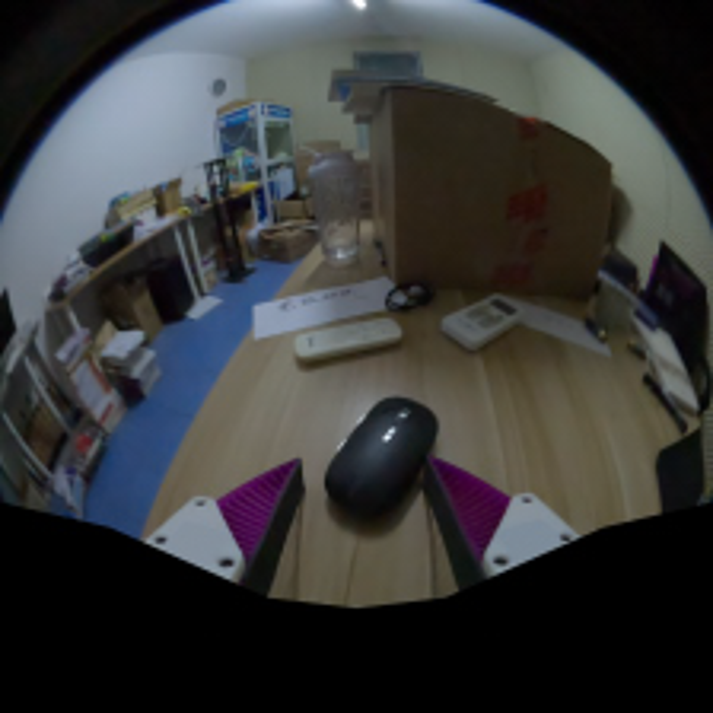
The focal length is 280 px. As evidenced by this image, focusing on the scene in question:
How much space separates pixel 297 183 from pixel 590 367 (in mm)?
3415

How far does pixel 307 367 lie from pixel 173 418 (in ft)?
4.013

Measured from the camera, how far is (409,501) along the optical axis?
0.580 feet

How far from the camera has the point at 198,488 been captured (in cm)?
18.2

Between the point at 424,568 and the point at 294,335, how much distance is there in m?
0.284

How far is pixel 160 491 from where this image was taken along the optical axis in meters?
0.172

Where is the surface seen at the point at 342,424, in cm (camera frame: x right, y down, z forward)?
(-1.3, 5.9, 23.3)

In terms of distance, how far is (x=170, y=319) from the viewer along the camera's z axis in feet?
5.776

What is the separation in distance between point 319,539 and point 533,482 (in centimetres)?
16.9

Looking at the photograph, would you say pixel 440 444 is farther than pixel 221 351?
No

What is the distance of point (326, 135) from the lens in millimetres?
2658

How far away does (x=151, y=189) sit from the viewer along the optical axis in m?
1.411

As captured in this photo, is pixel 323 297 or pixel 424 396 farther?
pixel 323 297

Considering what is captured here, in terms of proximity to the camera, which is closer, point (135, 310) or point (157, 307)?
point (135, 310)

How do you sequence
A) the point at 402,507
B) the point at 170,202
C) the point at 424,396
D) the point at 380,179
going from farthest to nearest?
1. the point at 170,202
2. the point at 380,179
3. the point at 424,396
4. the point at 402,507

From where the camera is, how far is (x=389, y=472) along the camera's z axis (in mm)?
171

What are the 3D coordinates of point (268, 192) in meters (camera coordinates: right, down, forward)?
(-0.991, -1.838, 2.632)

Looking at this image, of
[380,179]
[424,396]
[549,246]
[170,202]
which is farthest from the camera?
[170,202]

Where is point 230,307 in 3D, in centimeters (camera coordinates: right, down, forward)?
(-92.8, -35.8, 188.2)

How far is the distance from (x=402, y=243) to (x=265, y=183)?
2999 mm

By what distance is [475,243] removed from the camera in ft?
1.150

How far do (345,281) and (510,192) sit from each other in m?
0.298

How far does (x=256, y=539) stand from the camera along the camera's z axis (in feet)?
0.272
